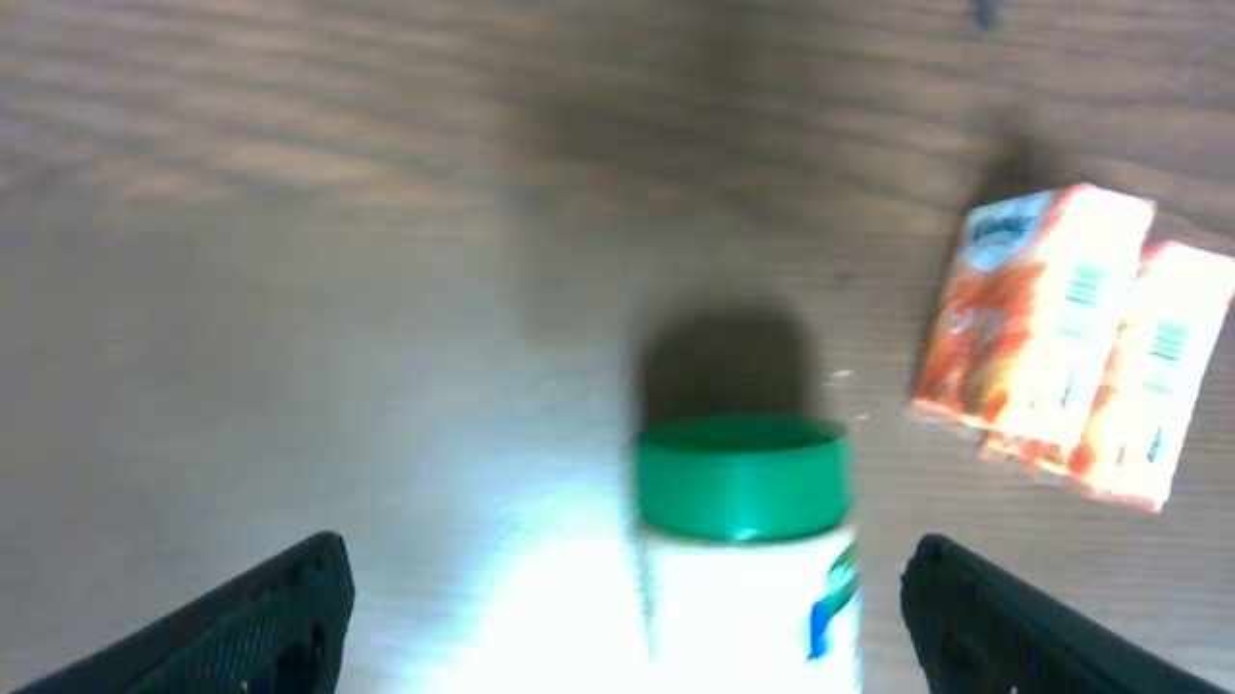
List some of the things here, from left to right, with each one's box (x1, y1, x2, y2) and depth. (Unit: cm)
- orange and white box: [913, 185, 1156, 465]; 17.4 cm
- orange and white box: [1061, 243, 1235, 511]; 17.6 cm

